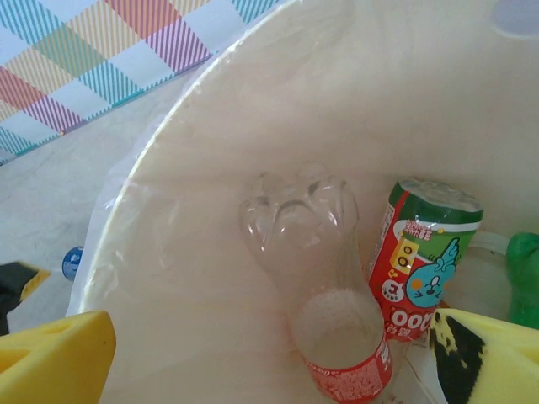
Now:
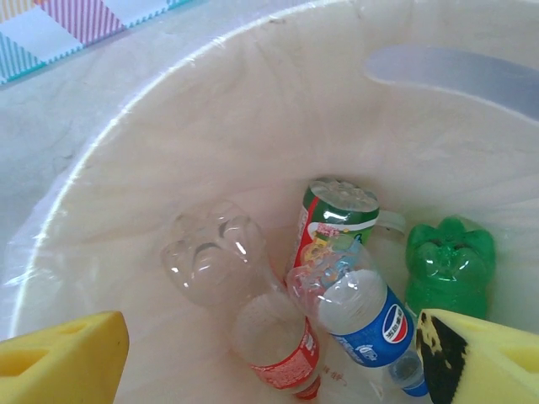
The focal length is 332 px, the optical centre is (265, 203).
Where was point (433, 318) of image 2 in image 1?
on the gripper
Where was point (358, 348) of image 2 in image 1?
hidden
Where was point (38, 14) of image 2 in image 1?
[142, 47]
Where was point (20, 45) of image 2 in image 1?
[125, 75]
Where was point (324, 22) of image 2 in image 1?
out of view
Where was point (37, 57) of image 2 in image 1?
[137, 85]
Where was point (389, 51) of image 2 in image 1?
out of view
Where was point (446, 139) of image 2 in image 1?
out of view
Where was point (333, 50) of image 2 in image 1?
out of view
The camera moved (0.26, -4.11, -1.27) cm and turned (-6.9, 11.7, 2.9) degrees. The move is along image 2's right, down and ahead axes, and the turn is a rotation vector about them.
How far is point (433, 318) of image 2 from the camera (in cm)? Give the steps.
In image 1: it moves with the camera, so can't triangulate
Depth by eye ≈ 8.4 cm
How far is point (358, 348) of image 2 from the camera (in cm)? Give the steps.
In image 1: hidden, so can't triangulate
Depth by eye ≈ 23.1 cm
